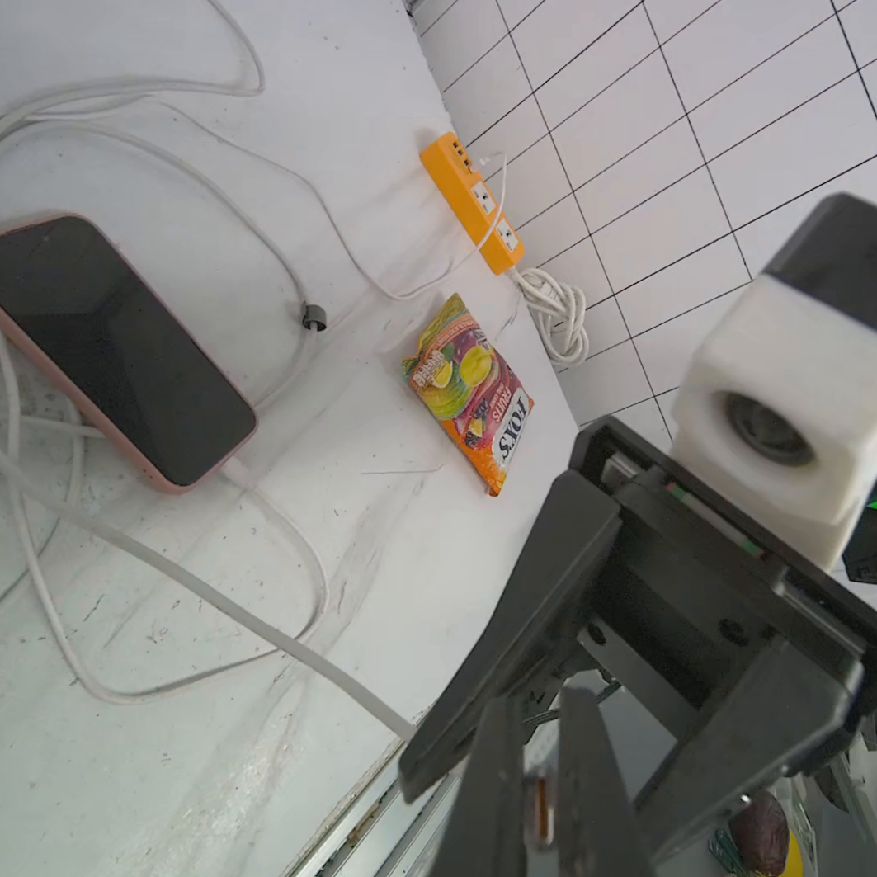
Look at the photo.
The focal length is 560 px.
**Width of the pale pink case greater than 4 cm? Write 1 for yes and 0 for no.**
1

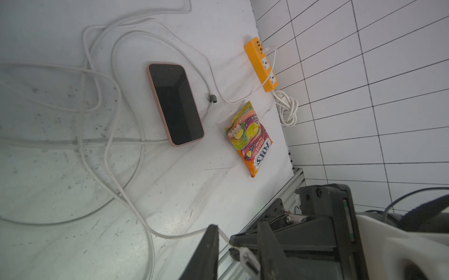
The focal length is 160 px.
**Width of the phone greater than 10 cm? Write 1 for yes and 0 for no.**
0

